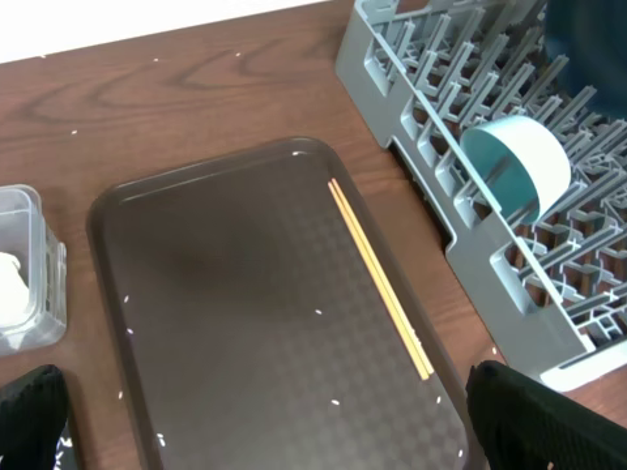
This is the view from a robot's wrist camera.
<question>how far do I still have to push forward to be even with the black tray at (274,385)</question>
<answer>about 229 mm</answer>
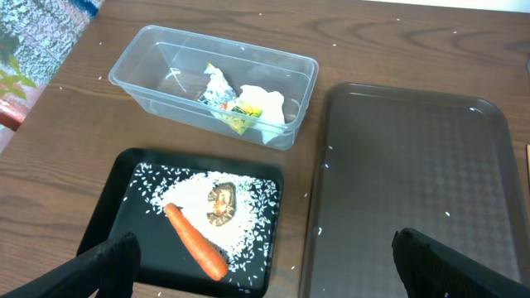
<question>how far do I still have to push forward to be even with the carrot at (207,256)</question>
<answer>about 192 mm</answer>
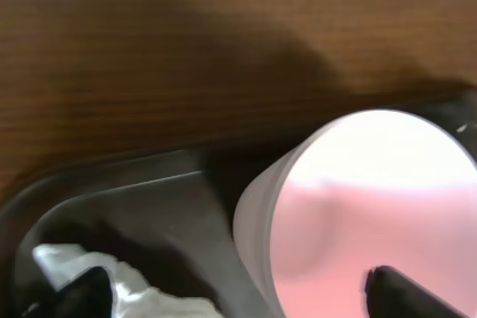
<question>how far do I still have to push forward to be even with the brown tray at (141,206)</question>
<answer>about 74 mm</answer>
